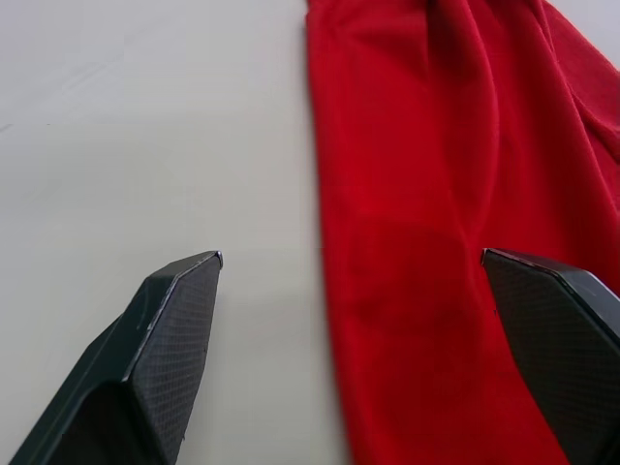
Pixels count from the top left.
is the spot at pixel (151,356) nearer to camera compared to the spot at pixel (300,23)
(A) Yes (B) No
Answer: A
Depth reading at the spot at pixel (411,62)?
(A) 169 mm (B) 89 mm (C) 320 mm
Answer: A
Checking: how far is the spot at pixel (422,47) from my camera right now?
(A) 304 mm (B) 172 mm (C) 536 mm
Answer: B
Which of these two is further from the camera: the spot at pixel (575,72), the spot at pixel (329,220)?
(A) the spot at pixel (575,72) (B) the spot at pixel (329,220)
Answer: A
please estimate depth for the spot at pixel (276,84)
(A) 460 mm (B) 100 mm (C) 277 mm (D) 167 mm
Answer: D
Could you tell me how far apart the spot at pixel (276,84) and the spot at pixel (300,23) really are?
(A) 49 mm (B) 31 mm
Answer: A
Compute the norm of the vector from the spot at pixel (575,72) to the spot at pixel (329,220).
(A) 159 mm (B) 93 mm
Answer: A
